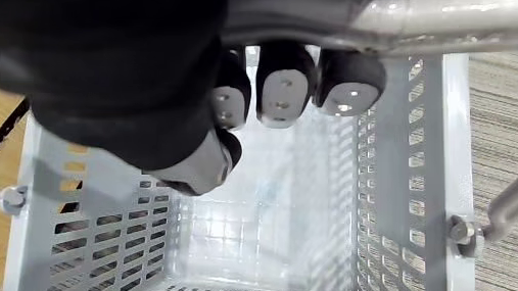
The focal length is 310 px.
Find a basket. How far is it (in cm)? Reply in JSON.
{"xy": [317, 262], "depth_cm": 35.8}
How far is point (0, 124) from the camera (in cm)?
40.0
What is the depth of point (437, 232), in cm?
16.3
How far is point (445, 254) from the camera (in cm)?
15.4
